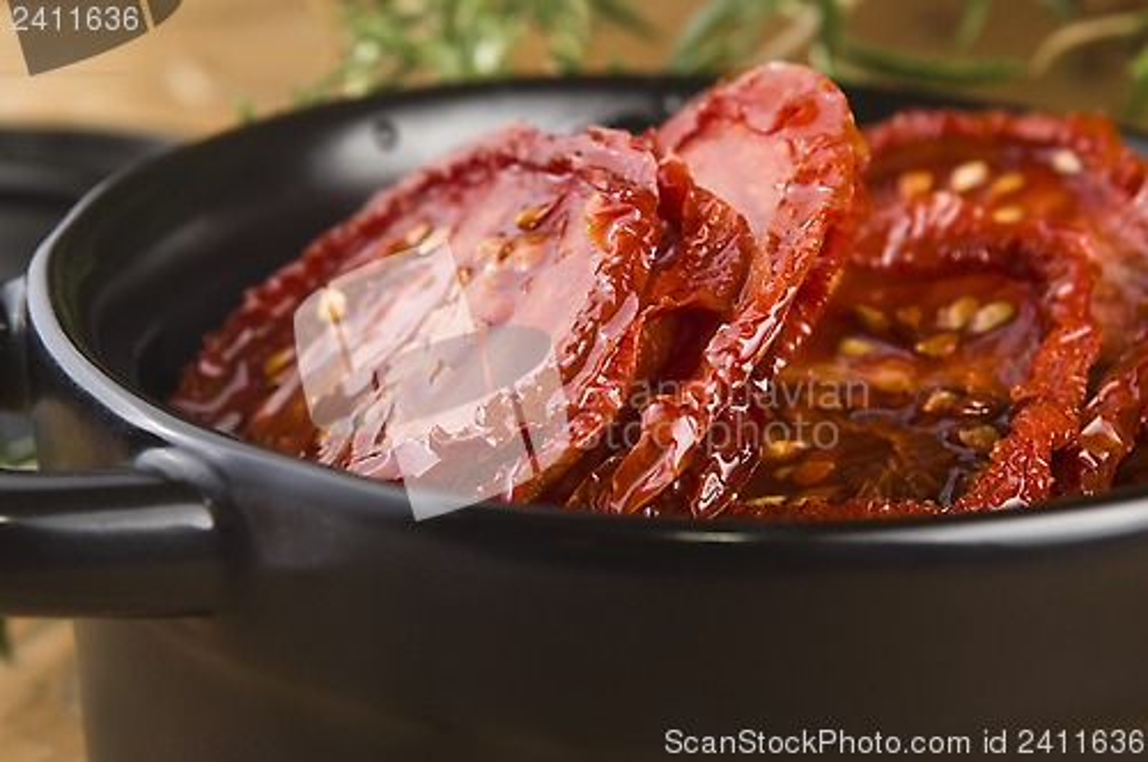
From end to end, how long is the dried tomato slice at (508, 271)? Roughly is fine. 4 cm.
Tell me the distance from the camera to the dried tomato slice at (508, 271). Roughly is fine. 23 cm.
